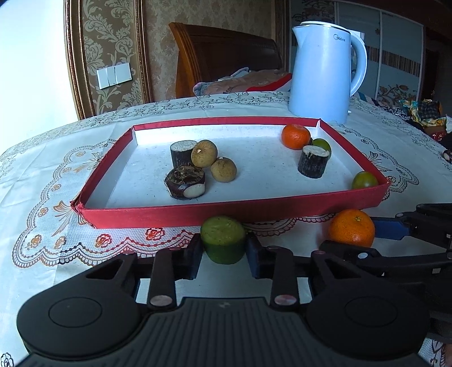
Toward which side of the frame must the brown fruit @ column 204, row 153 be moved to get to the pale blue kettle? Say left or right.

right

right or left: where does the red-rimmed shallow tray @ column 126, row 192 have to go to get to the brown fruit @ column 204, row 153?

right

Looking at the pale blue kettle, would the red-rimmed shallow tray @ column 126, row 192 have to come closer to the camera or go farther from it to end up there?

farther

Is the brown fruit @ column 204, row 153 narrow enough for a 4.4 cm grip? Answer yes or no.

yes

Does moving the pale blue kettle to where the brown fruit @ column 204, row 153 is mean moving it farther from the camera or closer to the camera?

closer

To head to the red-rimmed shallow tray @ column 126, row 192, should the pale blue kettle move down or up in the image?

down

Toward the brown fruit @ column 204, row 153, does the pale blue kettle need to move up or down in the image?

down

